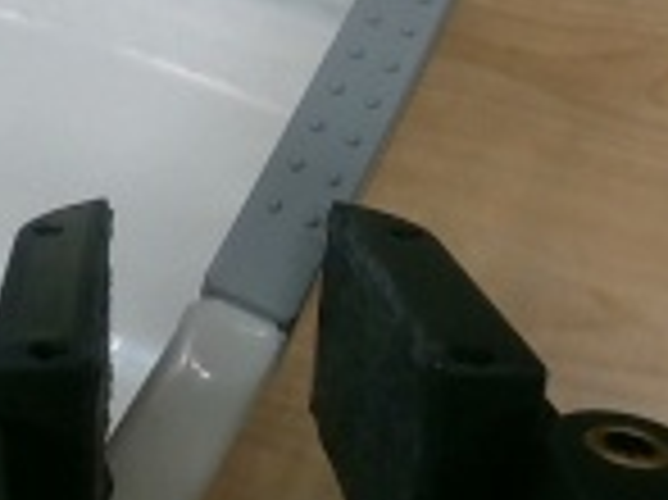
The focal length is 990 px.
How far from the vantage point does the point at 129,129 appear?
0.22 metres

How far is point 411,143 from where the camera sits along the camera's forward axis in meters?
0.22

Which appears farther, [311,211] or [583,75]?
[583,75]

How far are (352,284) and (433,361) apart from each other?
0.064 feet

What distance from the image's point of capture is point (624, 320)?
0.657 feet

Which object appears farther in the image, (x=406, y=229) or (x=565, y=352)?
(x=565, y=352)

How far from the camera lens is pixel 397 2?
140 mm

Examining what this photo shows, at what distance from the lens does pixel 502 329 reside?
8.2 cm

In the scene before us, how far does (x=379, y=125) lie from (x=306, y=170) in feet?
0.04

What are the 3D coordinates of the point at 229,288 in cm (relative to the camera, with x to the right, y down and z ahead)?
(-1.1, 0.4, 10.6)

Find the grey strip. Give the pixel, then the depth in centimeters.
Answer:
(383, 43), 13.4 centimeters

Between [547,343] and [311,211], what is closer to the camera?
[311,211]

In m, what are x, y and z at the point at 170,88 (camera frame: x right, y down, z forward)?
(-0.037, -0.037, 0.221)

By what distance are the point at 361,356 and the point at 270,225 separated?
2.6cm

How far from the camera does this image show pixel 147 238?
202 millimetres

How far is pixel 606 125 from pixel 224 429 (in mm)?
149

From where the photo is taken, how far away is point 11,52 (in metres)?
0.23

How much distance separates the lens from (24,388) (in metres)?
0.07
